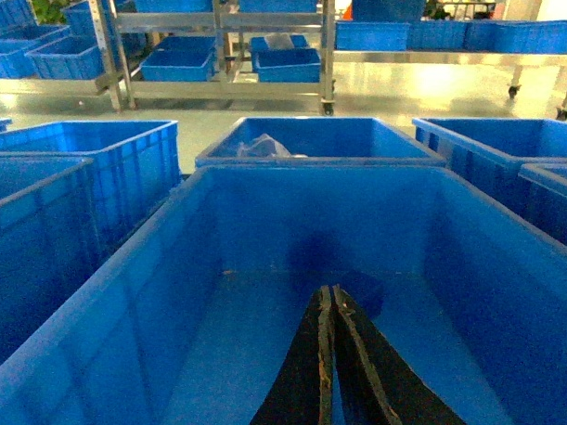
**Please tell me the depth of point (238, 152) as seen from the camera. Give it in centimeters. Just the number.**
72.5

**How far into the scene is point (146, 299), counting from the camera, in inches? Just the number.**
11.4

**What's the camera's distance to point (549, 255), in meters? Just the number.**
0.264

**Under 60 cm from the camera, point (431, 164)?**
yes

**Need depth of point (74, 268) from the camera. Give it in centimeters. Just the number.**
49.6

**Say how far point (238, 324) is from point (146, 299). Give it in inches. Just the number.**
6.8

